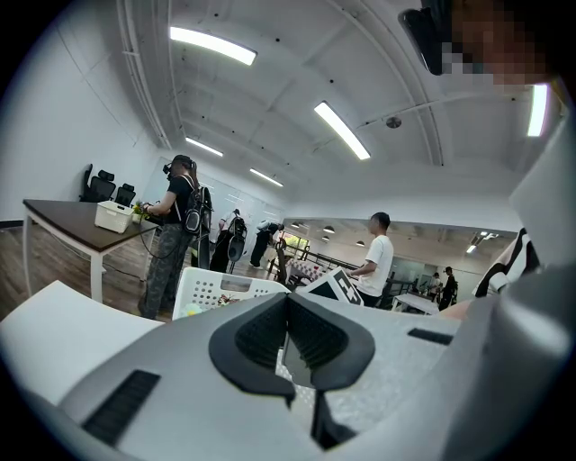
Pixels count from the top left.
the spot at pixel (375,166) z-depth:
306.2 centimetres
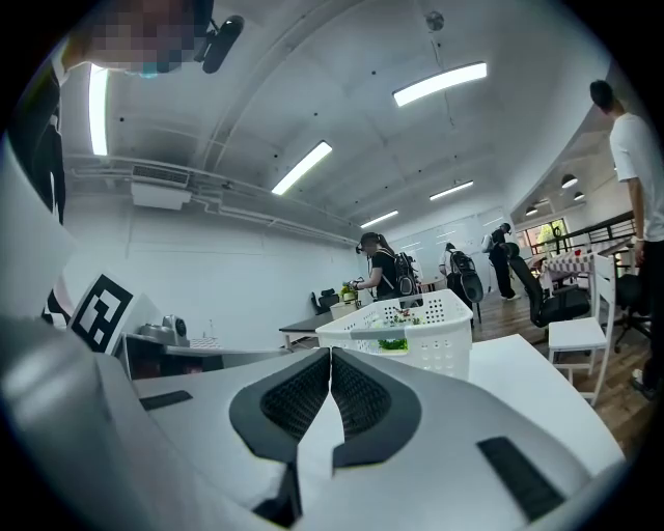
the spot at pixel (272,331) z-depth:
304.8 centimetres
